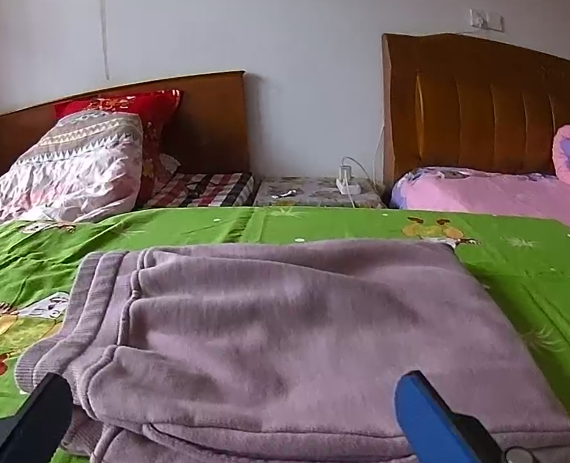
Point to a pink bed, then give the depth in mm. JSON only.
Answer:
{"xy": [555, 206], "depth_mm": 1048}

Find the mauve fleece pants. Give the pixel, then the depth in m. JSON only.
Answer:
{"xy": [288, 346], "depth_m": 0.232}

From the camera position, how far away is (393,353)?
22.2cm

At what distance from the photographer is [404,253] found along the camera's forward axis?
1.135 feet

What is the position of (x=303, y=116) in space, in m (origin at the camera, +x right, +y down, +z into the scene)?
(0.087, -0.506, 1.685)

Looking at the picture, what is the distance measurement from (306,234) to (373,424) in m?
0.386

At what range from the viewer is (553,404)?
17.1cm

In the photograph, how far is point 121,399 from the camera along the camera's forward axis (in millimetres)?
160

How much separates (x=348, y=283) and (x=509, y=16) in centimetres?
193.8

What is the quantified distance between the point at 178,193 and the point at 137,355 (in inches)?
51.09

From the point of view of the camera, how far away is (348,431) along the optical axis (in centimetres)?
15.6

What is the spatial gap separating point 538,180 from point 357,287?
58.94 inches

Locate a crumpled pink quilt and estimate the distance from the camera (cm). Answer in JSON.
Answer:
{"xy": [59, 174], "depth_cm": 124.4}

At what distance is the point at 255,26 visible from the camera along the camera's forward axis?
1.548 m

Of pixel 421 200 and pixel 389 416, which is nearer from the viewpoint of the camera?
pixel 389 416

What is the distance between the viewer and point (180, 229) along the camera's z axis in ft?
1.879

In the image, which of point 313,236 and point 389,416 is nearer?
point 389,416

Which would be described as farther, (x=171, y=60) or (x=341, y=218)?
(x=171, y=60)

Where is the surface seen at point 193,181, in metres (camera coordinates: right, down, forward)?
(-0.369, -0.208, 1.571)

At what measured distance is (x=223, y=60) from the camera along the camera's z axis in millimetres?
1603

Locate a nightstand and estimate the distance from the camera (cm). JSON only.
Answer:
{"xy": [313, 190], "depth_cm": 154.4}
